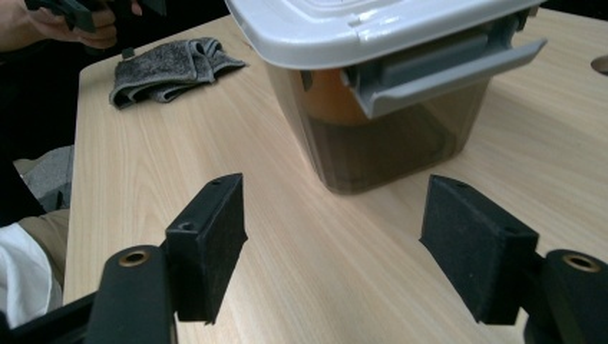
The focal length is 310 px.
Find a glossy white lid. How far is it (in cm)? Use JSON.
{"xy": [307, 33], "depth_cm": 14.0}
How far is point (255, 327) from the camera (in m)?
0.185
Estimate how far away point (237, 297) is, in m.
0.200
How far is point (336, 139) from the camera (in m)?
0.201
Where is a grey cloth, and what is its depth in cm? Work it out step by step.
Pixel: (182, 65)
Opposite edges: (162, 44), (181, 92)
Span in the image = √((181 - 162)² + (92 - 44)²) = 52 px
Physical span ≈ 7.2 cm
Distance from the camera = focal length · physical span / span in the image = 310 · 7.2 / 52 = 42.9 cm
